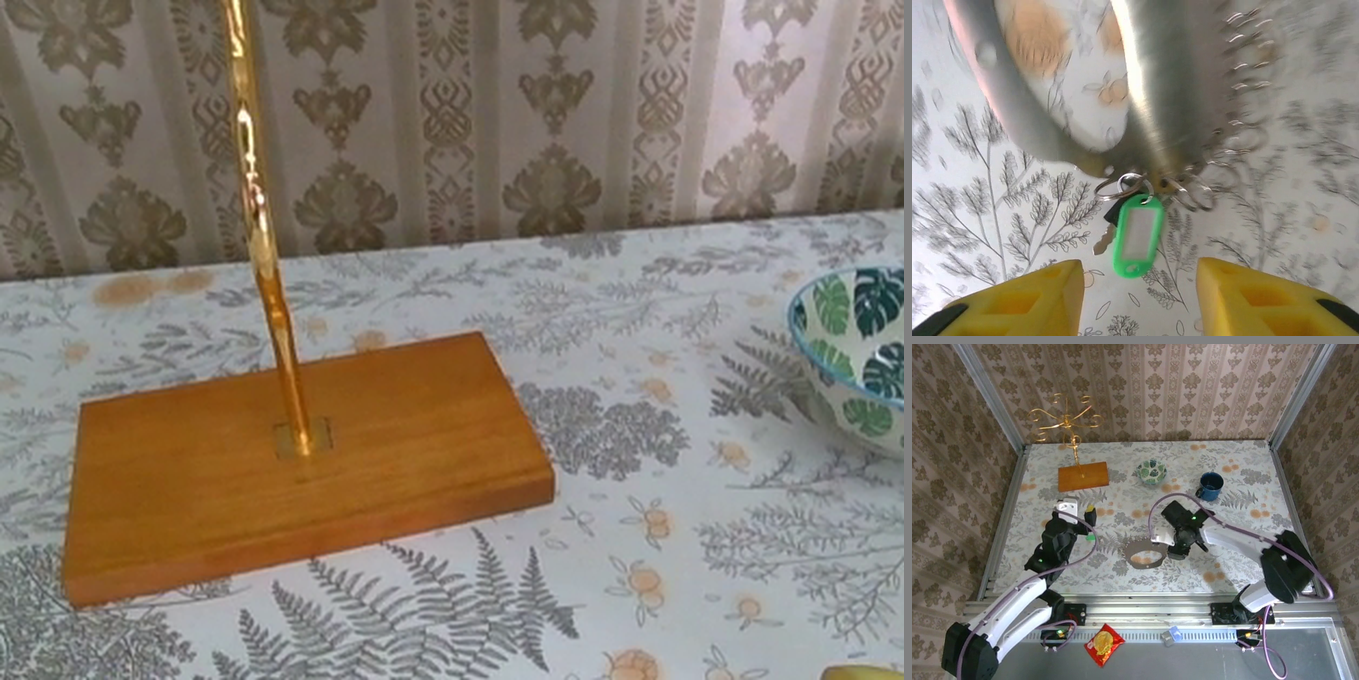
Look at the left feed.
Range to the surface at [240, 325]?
approximately 51 cm

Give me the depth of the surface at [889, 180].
approximately 61 cm

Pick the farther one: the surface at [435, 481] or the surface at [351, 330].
the surface at [351, 330]

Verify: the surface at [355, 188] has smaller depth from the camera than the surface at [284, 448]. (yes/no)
no

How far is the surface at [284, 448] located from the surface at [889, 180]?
approximately 48 cm

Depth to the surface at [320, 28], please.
approximately 52 cm

